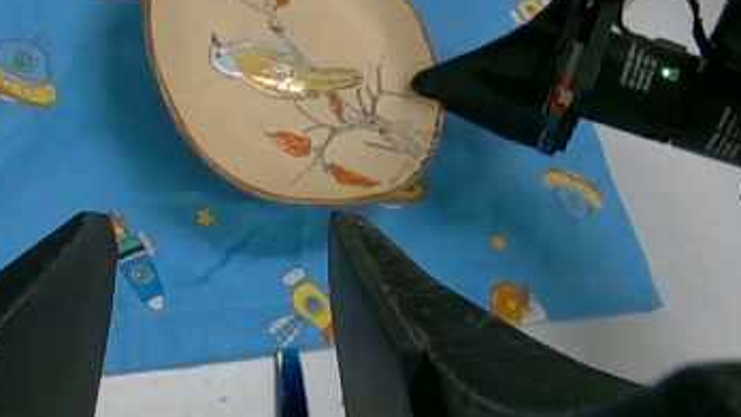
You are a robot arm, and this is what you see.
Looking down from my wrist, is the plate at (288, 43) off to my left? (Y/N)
N
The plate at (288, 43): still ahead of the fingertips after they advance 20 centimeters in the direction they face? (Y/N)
Y
